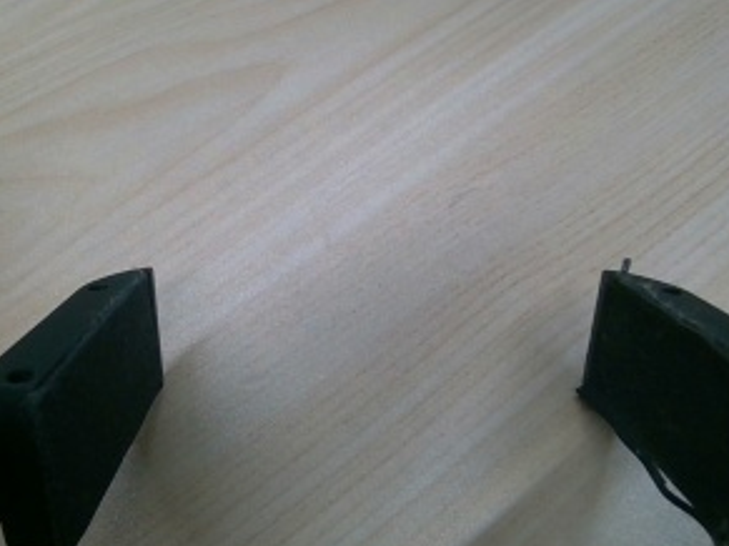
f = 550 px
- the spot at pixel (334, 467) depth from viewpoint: 10 cm.
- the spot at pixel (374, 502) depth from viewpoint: 9 cm.
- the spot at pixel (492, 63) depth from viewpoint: 14 cm.
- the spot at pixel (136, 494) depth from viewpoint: 9 cm.
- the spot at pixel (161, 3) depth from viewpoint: 15 cm.
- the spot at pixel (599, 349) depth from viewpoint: 9 cm.
